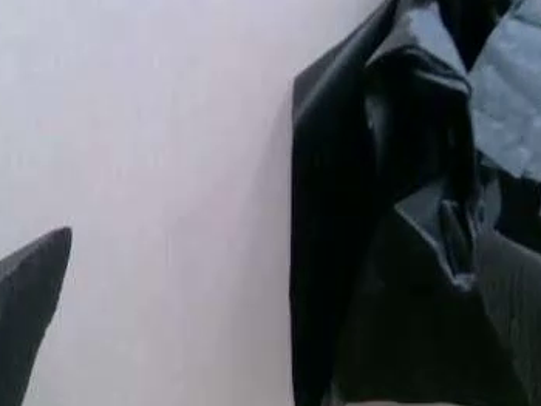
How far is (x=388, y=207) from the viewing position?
0.428 metres

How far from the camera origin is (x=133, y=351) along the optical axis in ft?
1.771

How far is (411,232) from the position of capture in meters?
0.422

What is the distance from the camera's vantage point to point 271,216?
53.7 cm

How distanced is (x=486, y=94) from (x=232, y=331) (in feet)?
0.994

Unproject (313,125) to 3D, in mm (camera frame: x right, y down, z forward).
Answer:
(40, -54, 485)

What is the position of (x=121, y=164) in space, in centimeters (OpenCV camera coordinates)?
(-15.3, -2.9, 50.9)

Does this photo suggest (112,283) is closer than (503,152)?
No

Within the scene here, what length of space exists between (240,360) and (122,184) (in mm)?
194

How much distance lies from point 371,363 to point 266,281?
135 mm

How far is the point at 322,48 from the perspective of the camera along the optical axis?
0.516m

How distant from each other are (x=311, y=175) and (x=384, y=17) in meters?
0.132

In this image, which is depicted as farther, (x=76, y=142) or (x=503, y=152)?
(x=76, y=142)

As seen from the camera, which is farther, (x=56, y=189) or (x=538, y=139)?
(x=56, y=189)

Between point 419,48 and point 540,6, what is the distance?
13.1 cm

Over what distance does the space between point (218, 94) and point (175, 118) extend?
1.86 inches

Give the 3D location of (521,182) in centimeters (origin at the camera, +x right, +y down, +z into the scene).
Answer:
(20.7, -1.2, 43.3)

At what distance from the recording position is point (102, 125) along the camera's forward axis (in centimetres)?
50.1

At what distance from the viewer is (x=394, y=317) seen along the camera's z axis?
0.538 m

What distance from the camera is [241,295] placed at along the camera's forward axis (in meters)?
0.545

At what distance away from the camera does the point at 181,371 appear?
550mm
